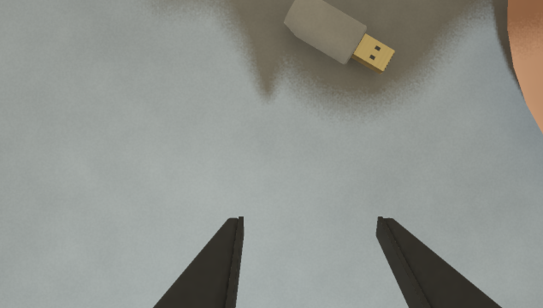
Prompt: What's the z-distance of the point at (534,156) from the camera? No need to be exact.
Response: approximately 14 centimeters

Prompt: I want to know how far the plug at (336,33) is from the camera. No need to be exact.
Response: approximately 13 centimeters

Prompt: Depth of the point at (188,82) from the viewer? No need to be exact.
Response: approximately 14 centimeters

